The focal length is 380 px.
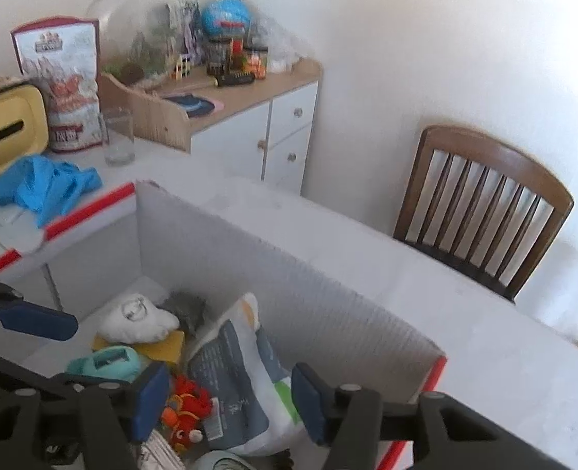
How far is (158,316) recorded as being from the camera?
267 mm

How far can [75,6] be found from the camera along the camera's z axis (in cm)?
61.4

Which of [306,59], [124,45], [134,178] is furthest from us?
[306,59]

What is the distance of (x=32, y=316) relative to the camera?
16.6cm

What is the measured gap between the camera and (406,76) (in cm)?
95.5

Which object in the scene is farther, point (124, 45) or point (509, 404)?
point (124, 45)

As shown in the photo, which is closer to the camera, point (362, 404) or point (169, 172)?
point (362, 404)

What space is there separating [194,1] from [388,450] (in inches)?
43.75

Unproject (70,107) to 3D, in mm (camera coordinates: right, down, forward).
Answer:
(-336, -215, 518)

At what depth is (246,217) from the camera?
1.556 ft

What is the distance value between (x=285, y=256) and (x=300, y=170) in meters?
0.965

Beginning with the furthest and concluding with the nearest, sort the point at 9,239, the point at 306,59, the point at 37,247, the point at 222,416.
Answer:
the point at 306,59 > the point at 9,239 > the point at 37,247 > the point at 222,416

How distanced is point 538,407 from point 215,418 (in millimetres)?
331

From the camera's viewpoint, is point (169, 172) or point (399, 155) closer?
point (169, 172)

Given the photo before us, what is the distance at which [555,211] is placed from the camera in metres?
0.822

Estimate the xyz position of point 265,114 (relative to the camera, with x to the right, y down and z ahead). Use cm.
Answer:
(-4.8, -27.1, 83.2)

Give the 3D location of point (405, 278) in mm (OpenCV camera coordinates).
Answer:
(135, 47, 428)

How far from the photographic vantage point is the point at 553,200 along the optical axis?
814 millimetres

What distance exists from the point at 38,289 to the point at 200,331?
5.54 inches

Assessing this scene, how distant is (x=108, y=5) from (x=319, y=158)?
0.776 m

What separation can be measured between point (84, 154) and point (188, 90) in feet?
1.000

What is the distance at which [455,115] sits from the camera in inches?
37.21

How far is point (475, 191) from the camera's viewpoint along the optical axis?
3.149 ft
